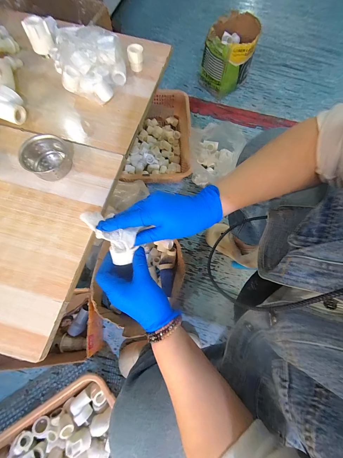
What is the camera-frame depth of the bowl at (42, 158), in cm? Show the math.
Edge pixels: (18, 158), (72, 158)
True size across the view ≈ 9.4 cm
Size in the image = 72 - 18 = 54 px
Focal length ≈ 210 px
Distance = focal length · true size / size in the image = 210 · 9.4 / 54 = 36.6 cm
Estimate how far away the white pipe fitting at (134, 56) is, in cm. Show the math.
Edge pixels: (135, 43), (135, 72)
True size across the view ≈ 6.3 cm
Size in the image = 72 - 43 = 29 px
Distance = focal length · true size / size in the image = 210 · 6.3 / 29 = 45.6 cm
